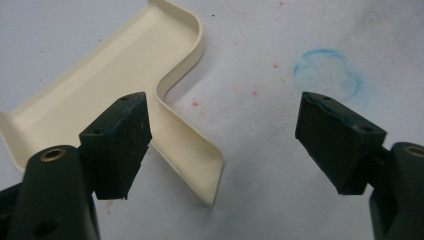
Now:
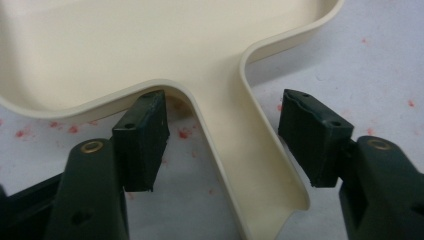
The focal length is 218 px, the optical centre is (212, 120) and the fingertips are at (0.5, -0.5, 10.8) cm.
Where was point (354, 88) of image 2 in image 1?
[238, 72]
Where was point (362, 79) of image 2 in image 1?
[241, 65]
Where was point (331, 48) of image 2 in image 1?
[216, 56]
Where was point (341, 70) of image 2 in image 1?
[227, 66]
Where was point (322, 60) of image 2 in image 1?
[214, 66]
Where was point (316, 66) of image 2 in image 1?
[212, 71]
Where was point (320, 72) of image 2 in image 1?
[214, 73]
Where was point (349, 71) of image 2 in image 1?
[231, 64]
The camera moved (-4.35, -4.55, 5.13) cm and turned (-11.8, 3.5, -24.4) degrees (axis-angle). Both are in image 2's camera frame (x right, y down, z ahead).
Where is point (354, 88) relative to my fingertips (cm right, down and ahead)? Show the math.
Match in image 1: (238, 72)
Lens distortion: small
Without the rotation = (238, 72) rotated by (11.8, -3.5, 24.4) degrees = (254, 38)
Shift in x = 254 - 354 = -100 px
Pixels from centre = 254 - 212 = 42 px
Depth = (focal length * move right - pixels from centre * move ahead) / shift = (218 * (-4.35) - 42 * 5.13) / (-100) = (-948.3 - 215.46) / (-100) = -1163.76 / (-100) = 11.6 cm
Right of the camera = (x - centre x) * depth / focal length = (354 - 212) * 11.6 / 218 = 7.6 cm
Down from the camera = (y - centre y) * depth / focal length = (88 - 120) * 11.6 / 218 = -1.7 cm
Offset = (right, down, depth) - fingertips = (7.6, -1.7, 11.6) - (0.5, -0.5, 10.8) = (7.1, -1.2, 0.8) cm
Would the fingertips close on that exact spot? no
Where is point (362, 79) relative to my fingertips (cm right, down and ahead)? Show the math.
Match in image 1: (241, 65)
Lens distortion: small
Without the rotation = (241, 65) rotated by (11.8, -3.5, 24.4) degrees = (261, 32)
Shift in x = 261 - 362 = -101 px
Pixels from centre = 261 - 212 = 49 px
Depth = (focal length * move right - pixels from centre * move ahead) / shift = (218 * (-4.35) - 49 * 5.13) / (-101) = (-948.3 - 251.37) / (-101) = -1199.67 / (-101) = 11.9 cm
Right of the camera = (x - centre x) * depth / focal length = (362 - 212) * 11.9 / 218 = 8.2 cm
Down from the camera = (y - centre y) * depth / focal length = (79 - 120) * 11.9 / 218 = -2.2 cm
Offset = (right, down, depth) - fingertips = (8.2, -2.2, 11.9) - (0.5, -0.5, 10.8) = (7.7, -1.7, 1.1) cm
Would the fingertips close on that exact spot? no
